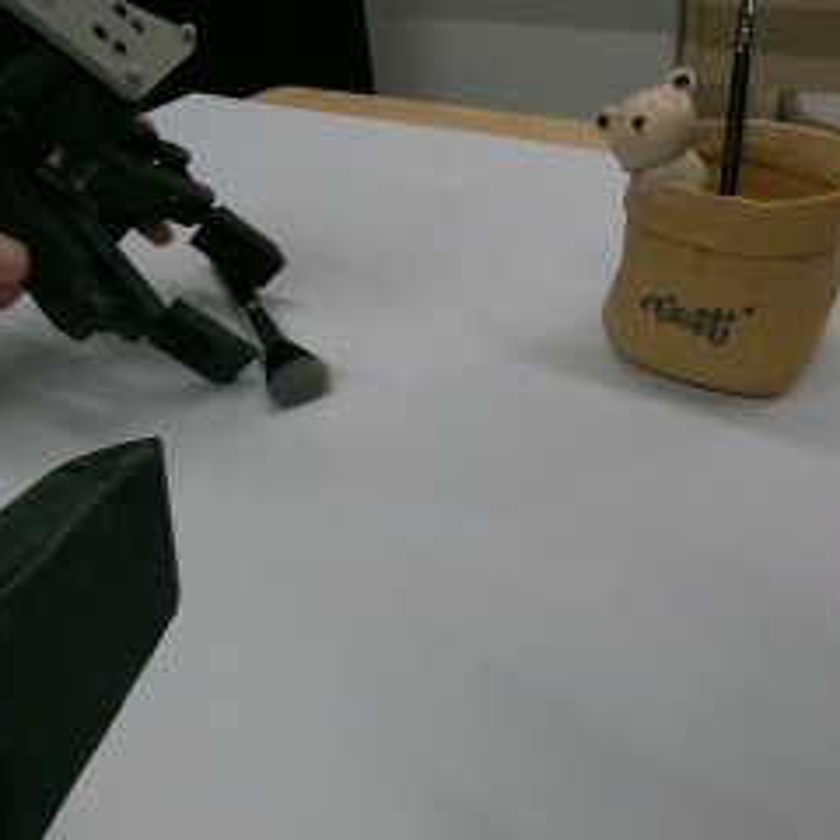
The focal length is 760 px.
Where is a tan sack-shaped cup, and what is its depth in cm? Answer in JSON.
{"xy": [722, 292], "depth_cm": 25.1}
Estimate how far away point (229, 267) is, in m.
0.362
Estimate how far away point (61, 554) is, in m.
0.068
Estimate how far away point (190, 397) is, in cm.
31.8
